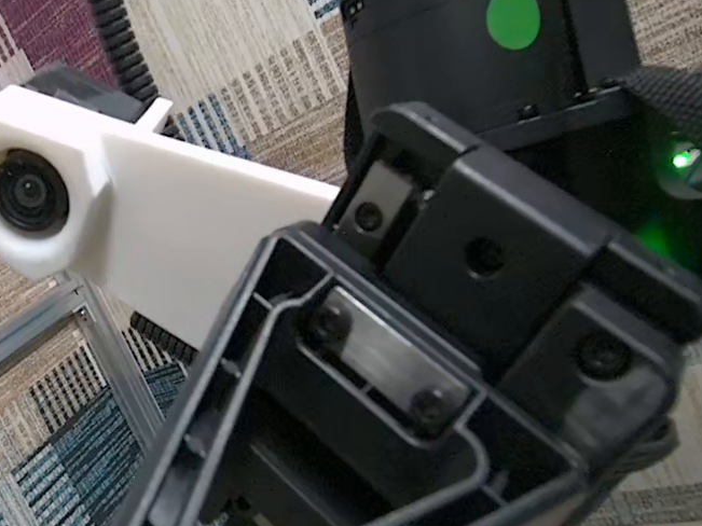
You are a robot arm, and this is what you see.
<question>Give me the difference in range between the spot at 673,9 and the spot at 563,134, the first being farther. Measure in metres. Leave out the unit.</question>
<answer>0.434</answer>
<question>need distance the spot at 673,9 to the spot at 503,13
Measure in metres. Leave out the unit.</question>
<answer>0.493</answer>
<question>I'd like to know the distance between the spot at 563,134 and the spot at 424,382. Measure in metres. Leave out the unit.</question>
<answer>0.103</answer>
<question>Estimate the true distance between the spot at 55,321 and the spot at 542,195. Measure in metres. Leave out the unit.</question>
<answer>0.775</answer>
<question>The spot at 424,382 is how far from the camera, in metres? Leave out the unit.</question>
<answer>0.122</answer>
